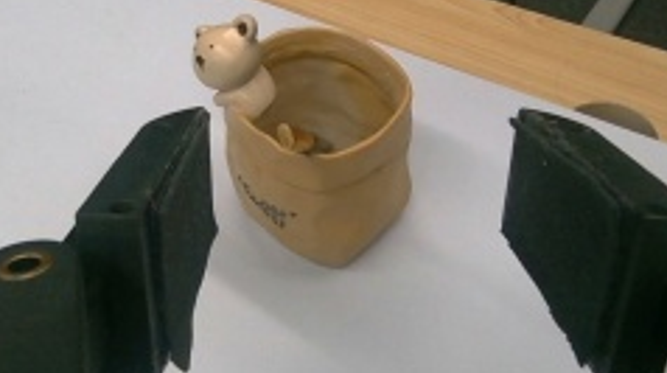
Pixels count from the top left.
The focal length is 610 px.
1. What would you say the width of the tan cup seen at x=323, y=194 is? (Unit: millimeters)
Measured across, the tan cup seen at x=323, y=194 comes to 72 mm.
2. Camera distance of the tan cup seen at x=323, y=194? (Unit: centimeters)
From where the picture was taken, the tan cup seen at x=323, y=194 is about 23.0 cm away.
